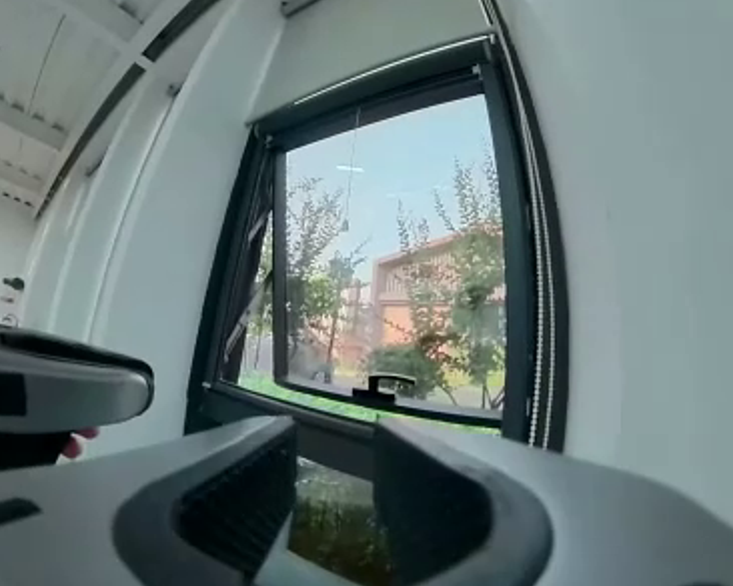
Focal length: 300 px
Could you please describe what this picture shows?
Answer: The picture shows a dark-framed window, tilted slightly open, in a pale wall, with trees and a reddish building outside and grey gripper jaws in the foreground.
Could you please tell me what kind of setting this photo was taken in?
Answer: It was taken indoors, in a room with pale walls.
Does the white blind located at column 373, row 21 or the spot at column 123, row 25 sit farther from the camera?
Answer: Out of the white blind located at column 373, row 21 and the spot at column 123, row 25, the one further from the camera is the spot at column 123, row 25.
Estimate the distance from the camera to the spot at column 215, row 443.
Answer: The distance between the lens and the spot at column 215, row 443 is 7.4 centimeters.
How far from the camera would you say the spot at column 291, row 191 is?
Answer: The image puts the spot at column 291, row 191 at a depth of 92.1 centimeters.
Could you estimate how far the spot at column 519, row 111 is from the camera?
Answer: Seen from the camera, the spot at column 519, row 111 lies at a depth of 45.3 centimeters.
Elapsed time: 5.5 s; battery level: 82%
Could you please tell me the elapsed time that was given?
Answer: The elapsed time is 5.5 s.
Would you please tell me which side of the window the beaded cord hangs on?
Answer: The beaded cord hangs on the right side of the window.
